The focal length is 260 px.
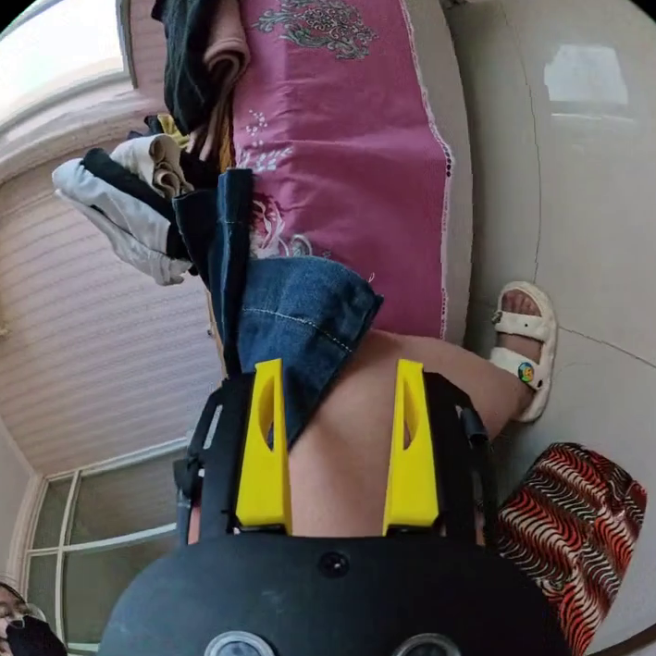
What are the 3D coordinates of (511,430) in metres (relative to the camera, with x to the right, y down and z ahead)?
(0.498, 0.263, 0.560)

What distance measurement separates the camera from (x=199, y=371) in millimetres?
2305

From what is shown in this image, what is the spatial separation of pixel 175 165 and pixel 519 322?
0.72 metres

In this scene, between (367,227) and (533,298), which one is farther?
(533,298)

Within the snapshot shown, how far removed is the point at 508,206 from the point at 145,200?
0.75 meters

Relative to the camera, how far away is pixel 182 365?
2214mm

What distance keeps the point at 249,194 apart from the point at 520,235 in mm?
566

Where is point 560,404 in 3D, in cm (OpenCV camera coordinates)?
(53.6, 15.8, 43.4)

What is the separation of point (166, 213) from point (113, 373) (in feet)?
7.52

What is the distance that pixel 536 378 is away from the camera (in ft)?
1.45

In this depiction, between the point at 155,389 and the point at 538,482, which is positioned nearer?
the point at 538,482

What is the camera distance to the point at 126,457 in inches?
78.83

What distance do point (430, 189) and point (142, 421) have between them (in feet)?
9.37

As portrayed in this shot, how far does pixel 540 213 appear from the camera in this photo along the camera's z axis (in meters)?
0.42

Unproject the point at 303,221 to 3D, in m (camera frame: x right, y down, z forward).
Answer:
(-0.026, -0.116, 0.274)

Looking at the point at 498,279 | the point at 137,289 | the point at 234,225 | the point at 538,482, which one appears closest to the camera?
the point at 234,225

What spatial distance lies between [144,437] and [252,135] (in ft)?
9.45

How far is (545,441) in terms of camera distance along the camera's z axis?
1.524 feet

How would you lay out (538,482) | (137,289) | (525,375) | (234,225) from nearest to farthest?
(234,225)
(538,482)
(525,375)
(137,289)

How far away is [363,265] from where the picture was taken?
325 millimetres

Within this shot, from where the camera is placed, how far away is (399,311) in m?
0.38

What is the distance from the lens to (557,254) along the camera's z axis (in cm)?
41.3

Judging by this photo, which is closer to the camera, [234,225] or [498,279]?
[234,225]
